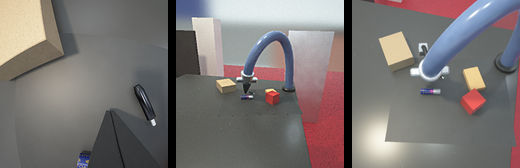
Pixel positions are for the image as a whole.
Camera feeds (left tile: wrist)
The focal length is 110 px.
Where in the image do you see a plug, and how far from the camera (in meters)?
[145, 104], 0.098 meters

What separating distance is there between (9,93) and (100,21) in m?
0.16

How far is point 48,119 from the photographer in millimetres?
125

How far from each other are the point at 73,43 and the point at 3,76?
0.322ft

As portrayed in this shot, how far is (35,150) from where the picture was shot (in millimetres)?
128

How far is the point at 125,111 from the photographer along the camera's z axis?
0.11 m

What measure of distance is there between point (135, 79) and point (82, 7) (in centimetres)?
11.6

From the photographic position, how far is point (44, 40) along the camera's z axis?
0.252ft

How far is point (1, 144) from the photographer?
0.14 m

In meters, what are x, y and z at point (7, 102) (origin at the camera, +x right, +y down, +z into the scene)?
(-0.116, 0.029, 0.136)

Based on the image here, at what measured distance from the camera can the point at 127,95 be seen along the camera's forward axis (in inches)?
4.41

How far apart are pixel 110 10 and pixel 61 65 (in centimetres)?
9.8

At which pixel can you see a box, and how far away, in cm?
(18, 38), 8.0 cm

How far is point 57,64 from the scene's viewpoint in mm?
124

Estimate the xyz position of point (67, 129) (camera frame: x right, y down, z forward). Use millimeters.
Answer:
(-20, 54, 121)

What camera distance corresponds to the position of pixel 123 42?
0.11 m
